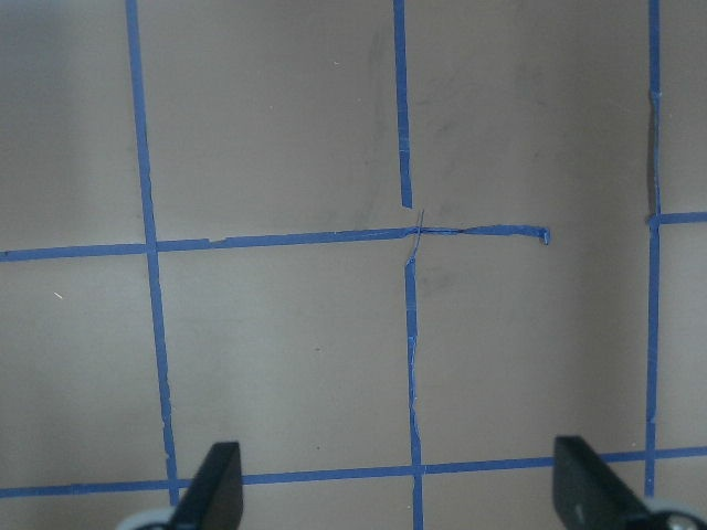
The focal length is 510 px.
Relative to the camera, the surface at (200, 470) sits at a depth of 12.7 centimeters.
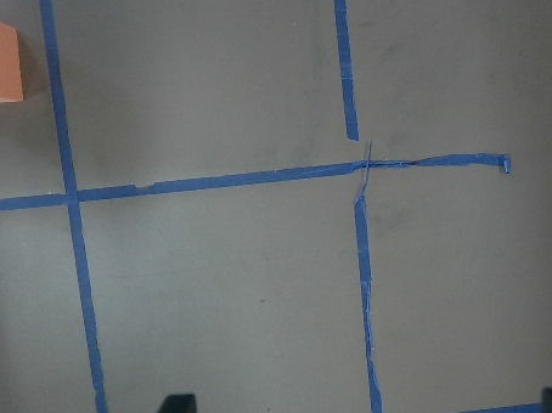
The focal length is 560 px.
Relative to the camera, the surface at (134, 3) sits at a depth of 47.6 centimeters.
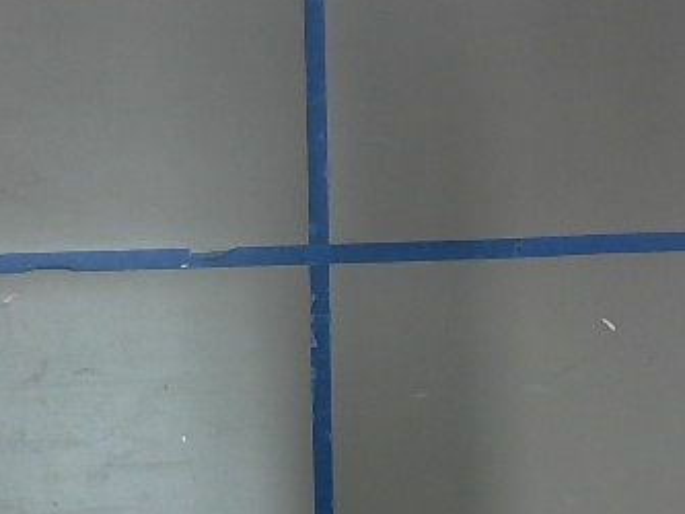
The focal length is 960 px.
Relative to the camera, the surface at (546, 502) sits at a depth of 49.9 centimeters.
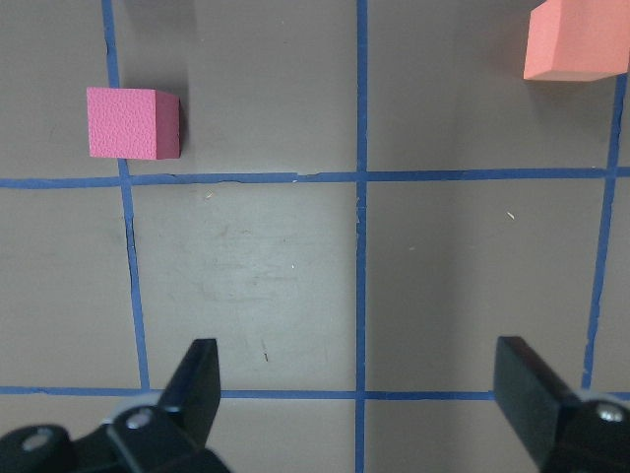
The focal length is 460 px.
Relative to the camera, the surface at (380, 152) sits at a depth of 44.9 centimeters.
